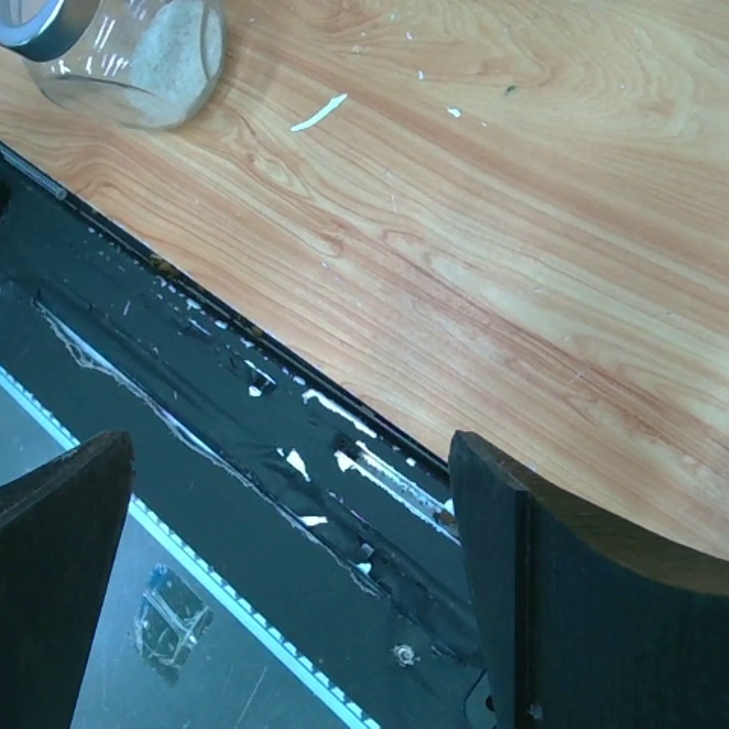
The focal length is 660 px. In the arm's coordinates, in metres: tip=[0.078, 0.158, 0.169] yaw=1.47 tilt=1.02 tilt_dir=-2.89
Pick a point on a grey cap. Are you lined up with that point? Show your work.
Grey cap: pixel (40, 34)
Spot straight below the gripper: (477, 423)
Offset right in the picture ≈ -0.158 m
Offset up in the picture ≈ 0.166 m
Picture right, in the arm's axes = (cos(yaw), sin(yaw)) = (cos(1.47), sin(1.47)) = (0.101, 0.995)
Picture up, in the arm's axes = (-sin(yaw), cos(yaw)) = (-0.995, 0.101)
Move = offset right × picture right + offset up × picture up = -0.158 × (0.101, 0.995) + 0.166 × (-0.995, 0.101) = (-0.181, -0.140) m
Target = tip + move = (0.078, 0.158) + (-0.181, -0.140) = (-0.103, 0.018) m
Length of the move = √((-0.181)² + (-0.140)²) = 0.229 m
Lined up (within 0.02 m)? 0.229 ≥ 0.02, so no
